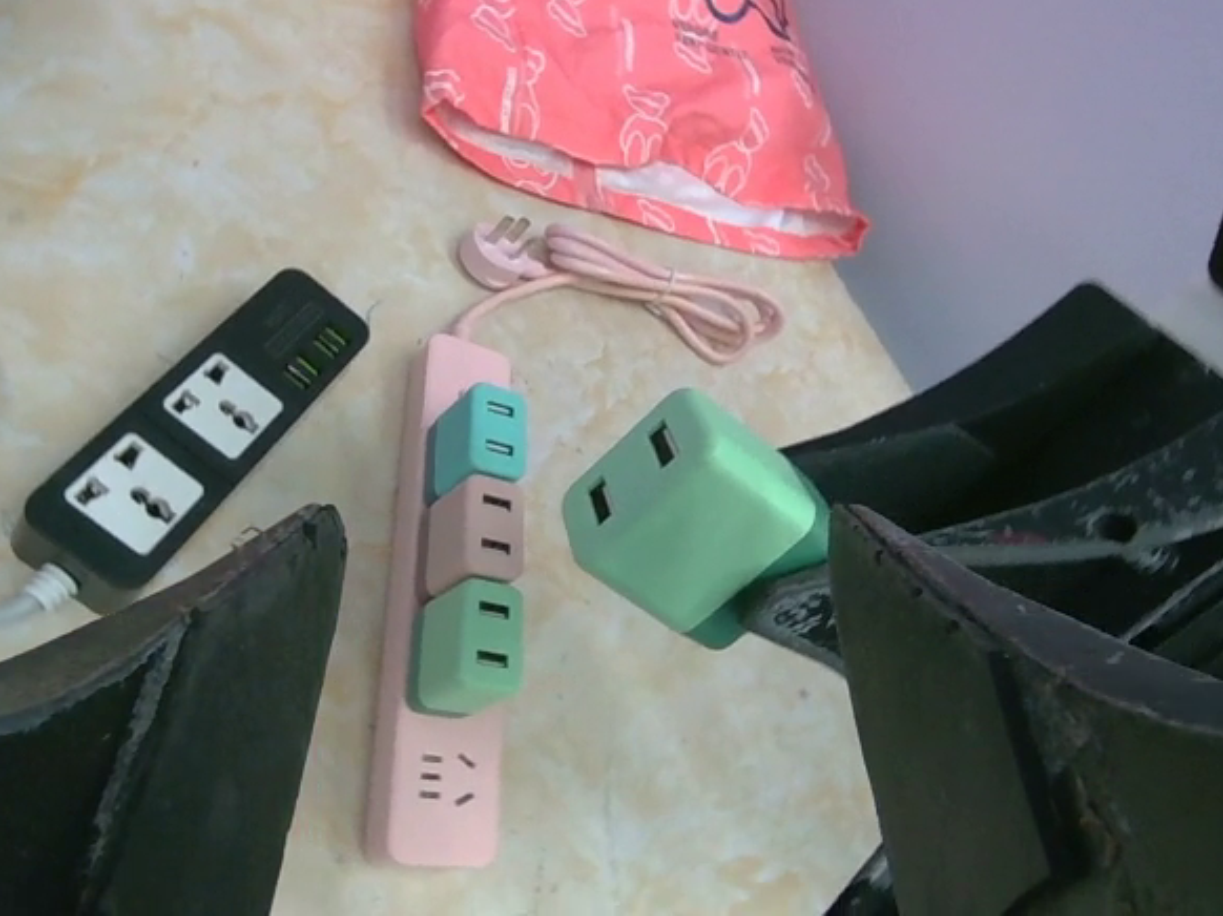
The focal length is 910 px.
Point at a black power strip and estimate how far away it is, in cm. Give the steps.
Position in the image: (120, 505)
Edge pixels: (145, 393), (236, 484)
Size in pixels = √((236 − 145)² + (484 − 393)²) = 129 px
True size ≈ 4.7 cm
Depth = focal length × true size ÷ size in pixels = 910 × 4.7 ÷ 129 = 33.2 cm
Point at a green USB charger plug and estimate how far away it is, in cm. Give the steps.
Position in the image: (696, 515)
Edge pixels: (625, 596), (774, 447)
Size in pixels = √((774 − 625)² + (596 − 447)²) = 211 px
True size ≈ 4.3 cm
Depth = focal length × true size ÷ size in pixels = 910 × 4.3 ÷ 211 = 18.5 cm
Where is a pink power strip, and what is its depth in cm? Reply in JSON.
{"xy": [436, 753], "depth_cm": 33.9}
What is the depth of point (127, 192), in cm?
40.4
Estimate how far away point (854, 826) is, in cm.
47.5
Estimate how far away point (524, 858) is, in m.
0.368
